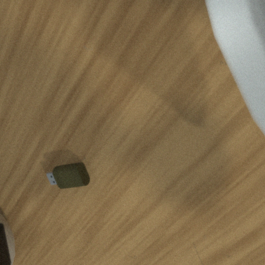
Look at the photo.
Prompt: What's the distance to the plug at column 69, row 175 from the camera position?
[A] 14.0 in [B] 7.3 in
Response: B

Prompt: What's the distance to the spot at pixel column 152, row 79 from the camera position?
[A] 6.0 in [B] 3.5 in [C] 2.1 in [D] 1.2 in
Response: A

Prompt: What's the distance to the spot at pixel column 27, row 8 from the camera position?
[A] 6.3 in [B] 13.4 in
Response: A

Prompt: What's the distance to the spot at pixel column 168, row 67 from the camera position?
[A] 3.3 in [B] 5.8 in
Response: B

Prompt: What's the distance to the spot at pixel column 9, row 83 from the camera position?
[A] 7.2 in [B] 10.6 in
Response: A

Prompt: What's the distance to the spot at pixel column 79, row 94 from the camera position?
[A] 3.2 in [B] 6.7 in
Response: B

